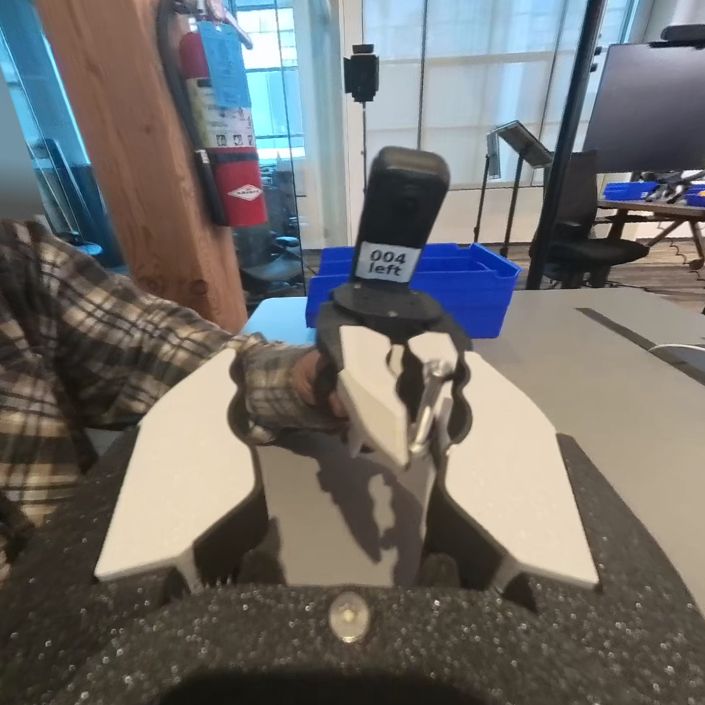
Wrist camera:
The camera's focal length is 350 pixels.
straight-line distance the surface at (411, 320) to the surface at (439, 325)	0.021 m
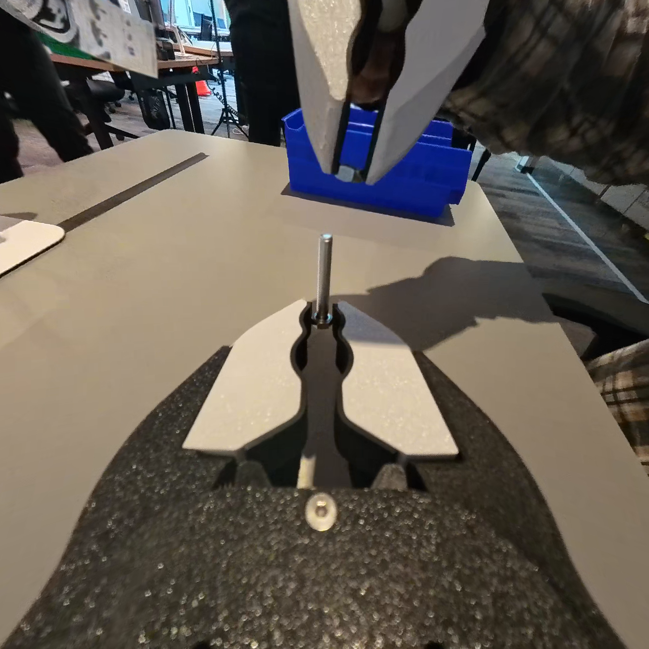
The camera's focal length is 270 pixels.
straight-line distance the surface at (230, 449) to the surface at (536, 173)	4.582 m
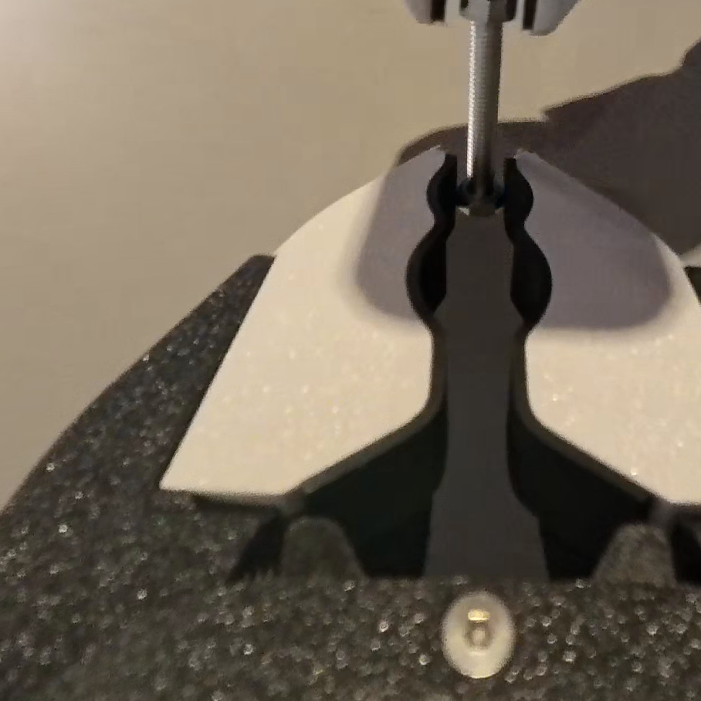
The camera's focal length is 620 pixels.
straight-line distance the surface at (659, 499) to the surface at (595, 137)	0.229 m
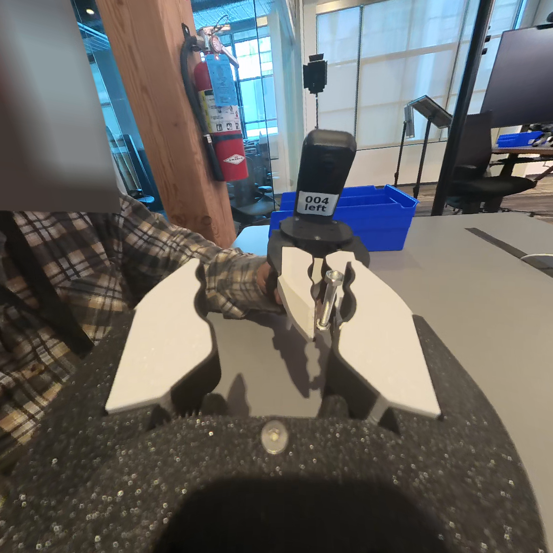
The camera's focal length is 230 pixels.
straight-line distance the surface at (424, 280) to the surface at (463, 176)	2.383 m
